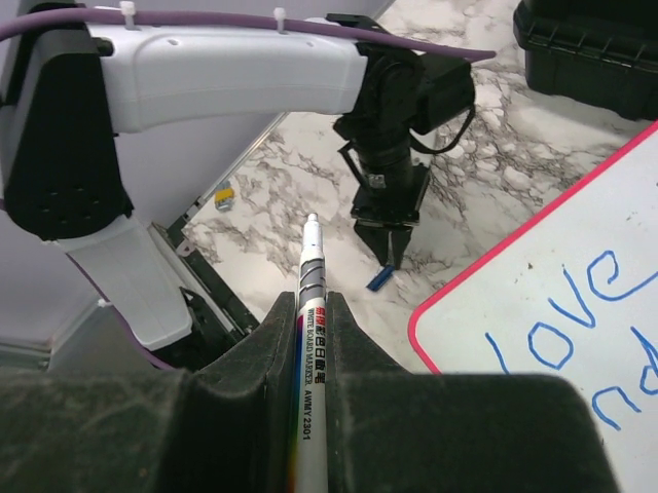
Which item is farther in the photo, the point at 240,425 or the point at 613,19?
the point at 613,19

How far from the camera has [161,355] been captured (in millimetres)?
443

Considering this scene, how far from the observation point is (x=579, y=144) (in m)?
0.50

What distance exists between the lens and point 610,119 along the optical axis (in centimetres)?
49.4

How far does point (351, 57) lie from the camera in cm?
29.3

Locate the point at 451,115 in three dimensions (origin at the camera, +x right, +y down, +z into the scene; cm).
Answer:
(12.0, -13.3, 40.3)

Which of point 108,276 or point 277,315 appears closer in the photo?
point 277,315

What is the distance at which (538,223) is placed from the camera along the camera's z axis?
1.045 feet

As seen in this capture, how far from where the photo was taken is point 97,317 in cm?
68.7

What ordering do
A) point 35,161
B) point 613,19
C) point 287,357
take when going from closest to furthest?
point 287,357
point 35,161
point 613,19

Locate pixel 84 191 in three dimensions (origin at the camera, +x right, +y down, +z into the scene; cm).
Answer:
(-15.2, -3.5, 24.7)

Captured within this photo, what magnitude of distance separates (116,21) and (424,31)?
0.56 metres

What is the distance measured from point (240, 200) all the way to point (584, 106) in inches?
20.18

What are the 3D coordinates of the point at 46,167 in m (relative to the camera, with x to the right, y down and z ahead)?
(-0.161, -0.046, 0.226)

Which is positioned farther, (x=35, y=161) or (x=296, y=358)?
(x=35, y=161)

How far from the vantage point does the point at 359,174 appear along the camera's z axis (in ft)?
1.49

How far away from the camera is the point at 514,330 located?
319 mm

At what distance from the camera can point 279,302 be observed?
0.13 meters

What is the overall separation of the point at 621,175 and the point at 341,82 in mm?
232

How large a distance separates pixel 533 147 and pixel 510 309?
0.29 metres

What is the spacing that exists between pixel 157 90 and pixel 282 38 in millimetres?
90

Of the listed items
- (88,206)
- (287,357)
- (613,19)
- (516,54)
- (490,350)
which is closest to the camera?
(287,357)

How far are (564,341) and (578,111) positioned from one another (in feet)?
1.13
